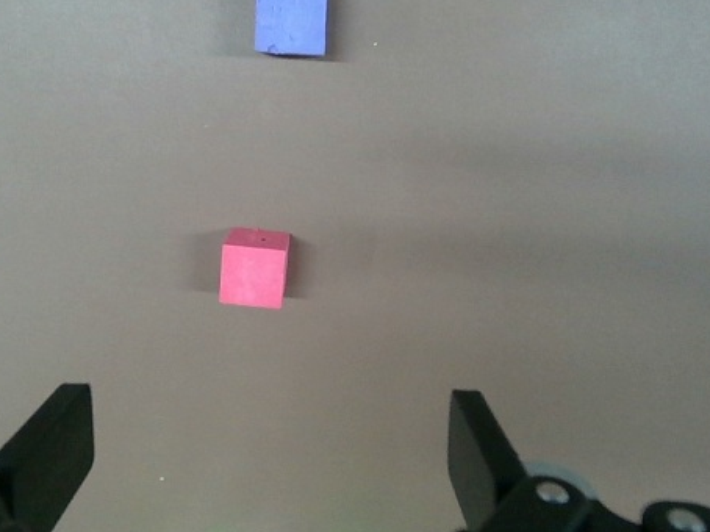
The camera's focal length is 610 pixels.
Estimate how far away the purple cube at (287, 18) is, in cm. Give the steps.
Actual span ~ 6.0 cm
Edge pixels: (257, 18), (326, 20)
Span in the image = sqrt((326 - 257)**2 + (20 - 18)**2) = 69 px
Depth = focal length * actual span / span in the image = 610 * 6.0 / 69 = 53.0 cm
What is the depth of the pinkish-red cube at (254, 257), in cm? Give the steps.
Actual span ~ 7.9 cm
Edge pixels: (249, 306), (258, 228)
Span in the image = sqrt((258 - 249)**2 + (306 - 228)**2) = 79 px
Depth = focal length * actual span / span in the image = 610 * 7.9 / 79 = 61.0 cm
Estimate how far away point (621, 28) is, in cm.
57.8
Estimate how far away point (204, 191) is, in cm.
62.0
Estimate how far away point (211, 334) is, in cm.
65.2
